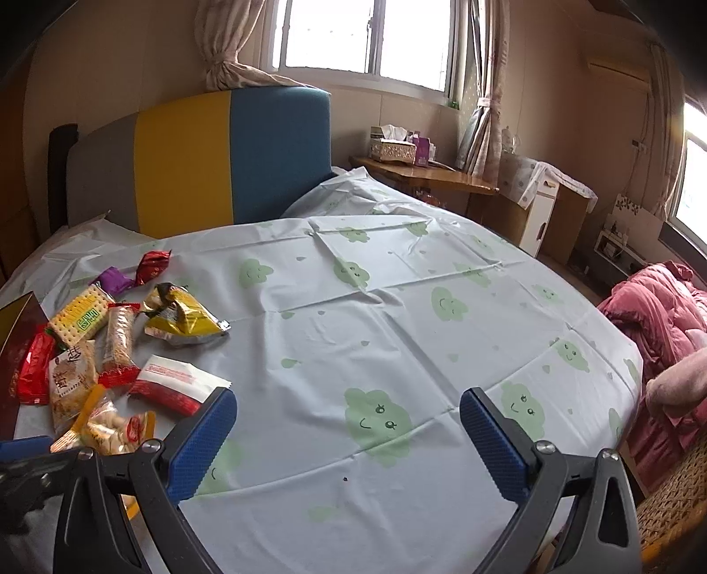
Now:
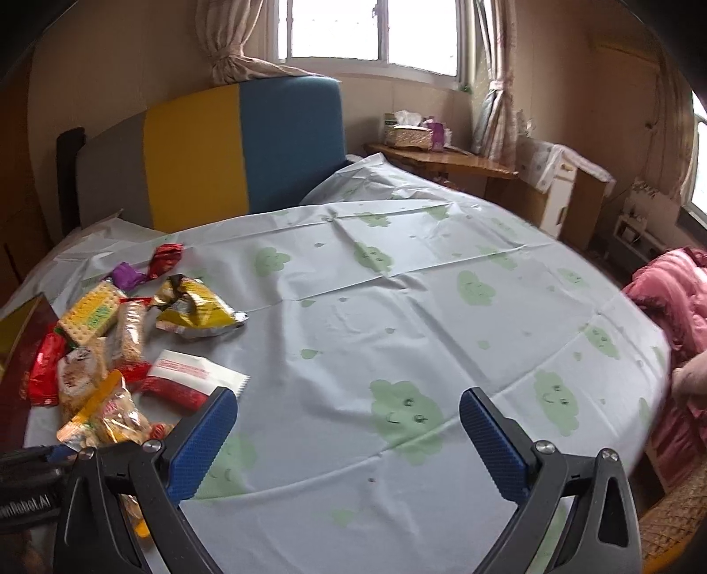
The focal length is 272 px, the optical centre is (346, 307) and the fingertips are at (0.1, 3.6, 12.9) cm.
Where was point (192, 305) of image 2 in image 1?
[180, 313]
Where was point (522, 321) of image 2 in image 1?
[492, 336]
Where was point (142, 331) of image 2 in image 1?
[130, 336]
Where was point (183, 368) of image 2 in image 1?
[171, 372]
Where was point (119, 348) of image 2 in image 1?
[109, 351]
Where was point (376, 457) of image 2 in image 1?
[350, 458]
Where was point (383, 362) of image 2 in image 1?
[358, 372]
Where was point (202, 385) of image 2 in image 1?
[189, 389]
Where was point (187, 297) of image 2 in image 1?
[175, 305]
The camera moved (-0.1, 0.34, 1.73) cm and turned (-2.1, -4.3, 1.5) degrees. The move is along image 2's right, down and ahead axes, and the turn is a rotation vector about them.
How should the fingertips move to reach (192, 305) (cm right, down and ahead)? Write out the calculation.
Same point in image 1: (180, 313)
Lens distortion: too large to triangulate
Estimated depth ≈ 21.9 cm
Right of the camera ≈ -13.9 cm
Down from the camera ≈ -0.2 cm
From the fingertips = (right, down, depth) - fingertips = (-13.9, -0.2, 21.9) - (0.1, 3.6, 12.9) = (-14.0, -3.8, 9.0) cm
Would the fingertips close on that exact spot? no
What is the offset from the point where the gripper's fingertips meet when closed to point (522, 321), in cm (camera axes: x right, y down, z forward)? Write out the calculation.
Same point in image 1: (492, 336)
Lens distortion: too large to triangulate
Estimated depth ≈ 25.4 cm
Right of the camera ≈ 19.4 cm
Down from the camera ≈ 1.5 cm
From the fingertips = (right, down, depth) - fingertips = (19.4, 1.5, 25.4) - (0.1, 3.6, 12.9) = (19.3, -2.1, 12.5) cm
Would the fingertips close on that exact spot? no
